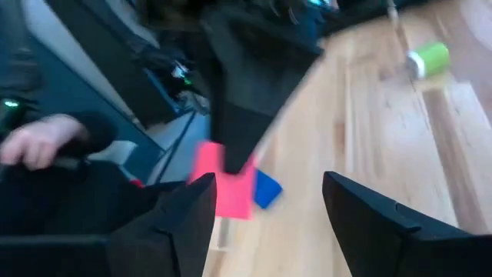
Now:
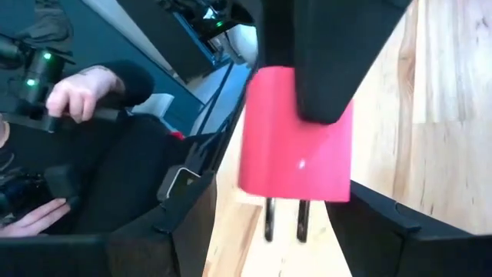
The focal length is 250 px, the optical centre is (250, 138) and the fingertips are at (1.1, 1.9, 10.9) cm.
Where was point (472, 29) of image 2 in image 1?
[381, 109]
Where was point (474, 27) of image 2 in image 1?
[382, 107]
